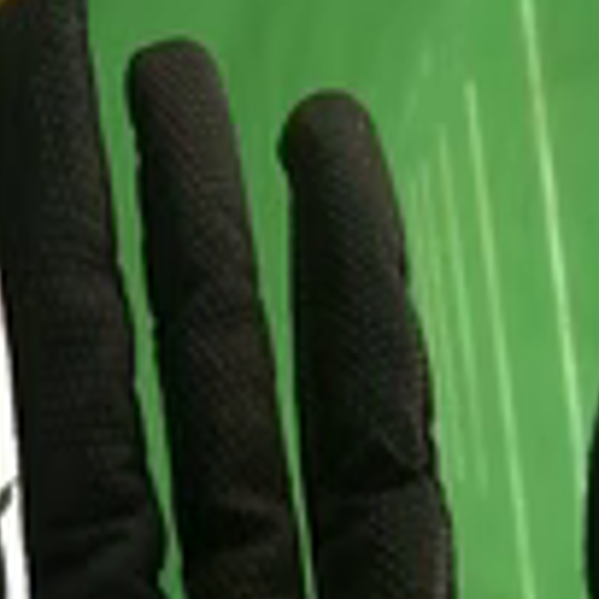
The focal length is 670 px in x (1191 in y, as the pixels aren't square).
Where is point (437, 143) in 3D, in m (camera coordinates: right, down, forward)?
(0.246, -0.159, 1.308)

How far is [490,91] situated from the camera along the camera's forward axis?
1.294 metres

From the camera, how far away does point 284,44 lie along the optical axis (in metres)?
1.270

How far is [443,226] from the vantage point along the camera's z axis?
1.306 metres

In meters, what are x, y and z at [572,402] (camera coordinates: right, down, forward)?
(0.477, 0.107, 1.273)

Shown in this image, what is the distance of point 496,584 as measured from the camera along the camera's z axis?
1.282 metres

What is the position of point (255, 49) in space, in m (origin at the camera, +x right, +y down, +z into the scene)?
(-0.088, -0.261, 1.269)

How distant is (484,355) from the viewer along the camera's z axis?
129.1cm

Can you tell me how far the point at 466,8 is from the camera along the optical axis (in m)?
1.274

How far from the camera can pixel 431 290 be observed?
1.307m

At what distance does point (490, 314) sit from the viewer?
1292 millimetres

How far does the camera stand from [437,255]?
1307mm
